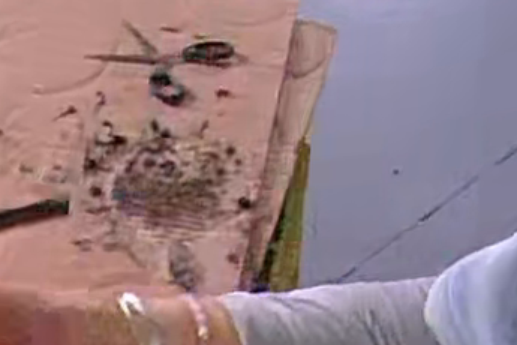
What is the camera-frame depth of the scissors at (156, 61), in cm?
96.5
